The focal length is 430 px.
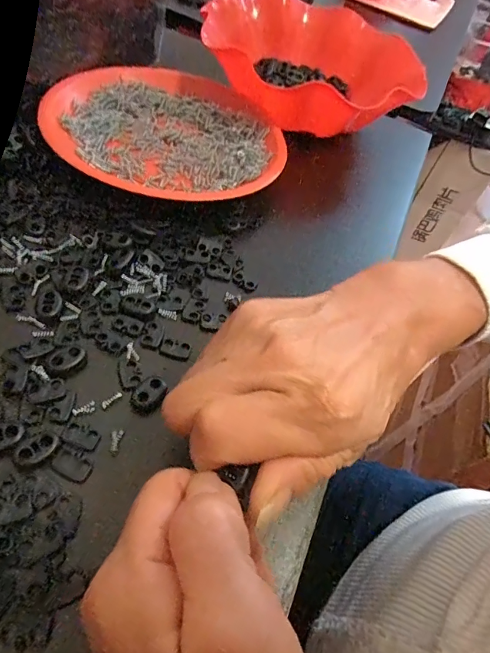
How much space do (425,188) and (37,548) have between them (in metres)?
1.419

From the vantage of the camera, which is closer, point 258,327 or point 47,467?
point 258,327

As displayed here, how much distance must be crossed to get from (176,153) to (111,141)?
0.184 feet

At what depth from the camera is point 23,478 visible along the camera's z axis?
7.90 inches

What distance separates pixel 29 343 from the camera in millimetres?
242

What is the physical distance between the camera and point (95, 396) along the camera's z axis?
9.06 inches

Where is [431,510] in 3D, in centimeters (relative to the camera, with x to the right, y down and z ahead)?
(16.2, 15.9, 37.1)

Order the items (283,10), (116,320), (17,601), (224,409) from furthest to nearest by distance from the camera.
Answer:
(283,10) → (116,320) → (17,601) → (224,409)

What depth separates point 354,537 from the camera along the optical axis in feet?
1.385

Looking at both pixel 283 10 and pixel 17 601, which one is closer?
pixel 17 601

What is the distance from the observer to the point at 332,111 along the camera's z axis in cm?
38.8

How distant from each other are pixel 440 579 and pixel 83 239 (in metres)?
0.324

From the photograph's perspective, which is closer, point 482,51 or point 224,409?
point 224,409

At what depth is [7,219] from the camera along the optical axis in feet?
0.962

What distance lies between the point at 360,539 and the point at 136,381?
30.8cm

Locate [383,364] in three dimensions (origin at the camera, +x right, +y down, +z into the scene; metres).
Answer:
(0.058, 0.016, 0.179)

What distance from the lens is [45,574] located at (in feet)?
0.592

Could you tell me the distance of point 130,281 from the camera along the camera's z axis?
28.1 cm

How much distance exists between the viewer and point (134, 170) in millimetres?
351

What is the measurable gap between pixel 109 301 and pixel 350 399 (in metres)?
0.173

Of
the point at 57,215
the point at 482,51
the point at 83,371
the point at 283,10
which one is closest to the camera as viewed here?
the point at 83,371

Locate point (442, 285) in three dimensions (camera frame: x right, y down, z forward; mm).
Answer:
(100, -21, 217)
